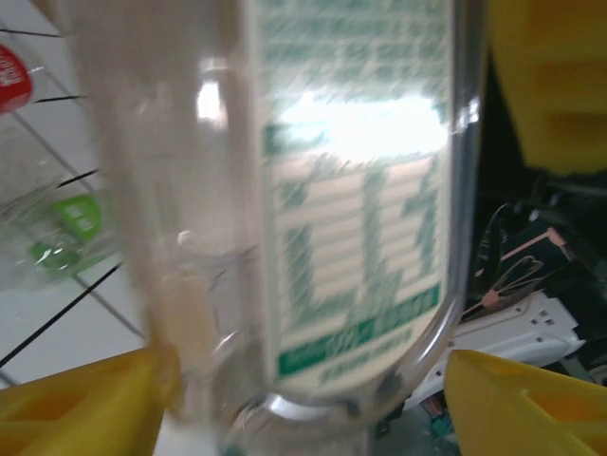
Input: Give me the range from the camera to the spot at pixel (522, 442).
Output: 0.063 metres
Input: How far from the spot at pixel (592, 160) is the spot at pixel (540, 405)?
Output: 0.046 metres
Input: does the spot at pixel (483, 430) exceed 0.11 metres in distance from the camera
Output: no
